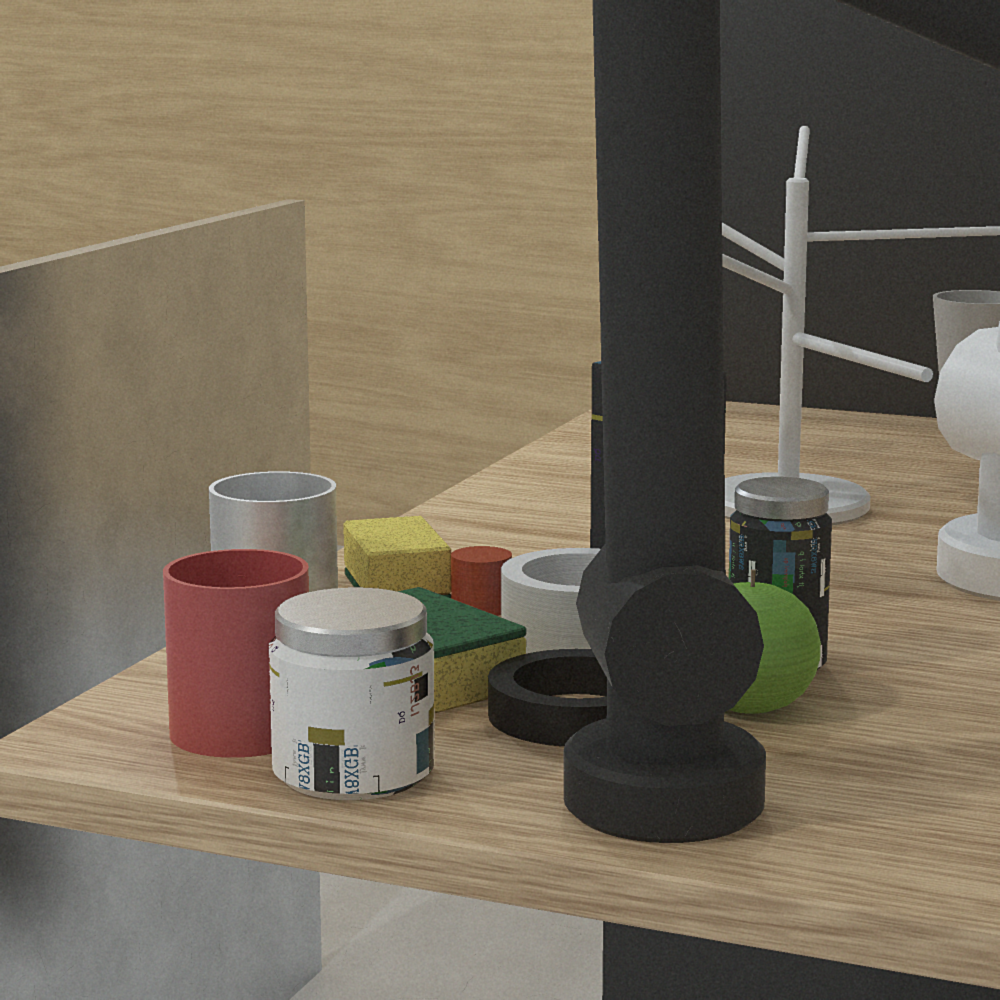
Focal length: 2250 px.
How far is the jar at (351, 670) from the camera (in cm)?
126.9
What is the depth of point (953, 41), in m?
1.11
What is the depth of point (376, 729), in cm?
118.0
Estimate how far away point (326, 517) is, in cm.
145.7
